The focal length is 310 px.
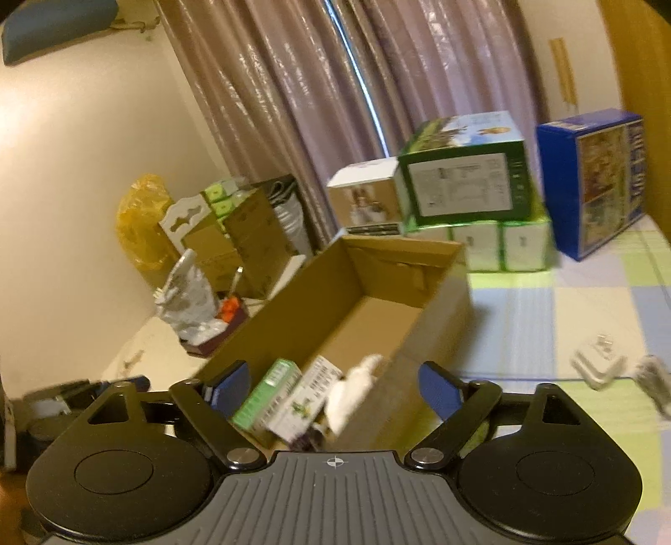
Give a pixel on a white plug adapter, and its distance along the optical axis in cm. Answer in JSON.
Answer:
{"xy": [596, 365], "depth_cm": 26.2}

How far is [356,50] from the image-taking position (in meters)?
1.11

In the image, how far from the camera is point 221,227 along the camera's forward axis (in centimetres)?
118.4

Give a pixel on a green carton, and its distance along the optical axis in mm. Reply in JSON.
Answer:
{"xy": [269, 394], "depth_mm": 384}

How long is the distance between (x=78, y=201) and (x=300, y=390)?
1560 millimetres

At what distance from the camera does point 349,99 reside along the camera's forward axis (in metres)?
1.33

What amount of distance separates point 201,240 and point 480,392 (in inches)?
50.64

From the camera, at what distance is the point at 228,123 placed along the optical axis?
1692 millimetres

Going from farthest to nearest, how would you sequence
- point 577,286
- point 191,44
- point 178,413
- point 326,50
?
point 191,44, point 326,50, point 577,286, point 178,413

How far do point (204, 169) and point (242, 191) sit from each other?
0.64m

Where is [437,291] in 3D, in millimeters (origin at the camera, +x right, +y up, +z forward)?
(109, -3, 322)

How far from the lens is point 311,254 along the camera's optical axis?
6.077 ft

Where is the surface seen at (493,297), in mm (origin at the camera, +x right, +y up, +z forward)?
(253, -12, 454)

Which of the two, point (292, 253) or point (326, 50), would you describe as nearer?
point (326, 50)

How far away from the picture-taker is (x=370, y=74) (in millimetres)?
1174

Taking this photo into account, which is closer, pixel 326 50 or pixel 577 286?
pixel 577 286

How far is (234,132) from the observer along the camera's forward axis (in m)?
1.72

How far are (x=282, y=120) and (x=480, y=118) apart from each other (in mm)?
1253

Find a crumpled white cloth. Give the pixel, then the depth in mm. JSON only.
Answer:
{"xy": [352, 390], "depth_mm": 363}

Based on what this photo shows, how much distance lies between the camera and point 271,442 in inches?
14.62

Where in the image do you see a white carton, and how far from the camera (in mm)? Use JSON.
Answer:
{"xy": [306, 398], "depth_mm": 389}

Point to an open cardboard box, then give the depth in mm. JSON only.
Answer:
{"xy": [319, 302], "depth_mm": 495}
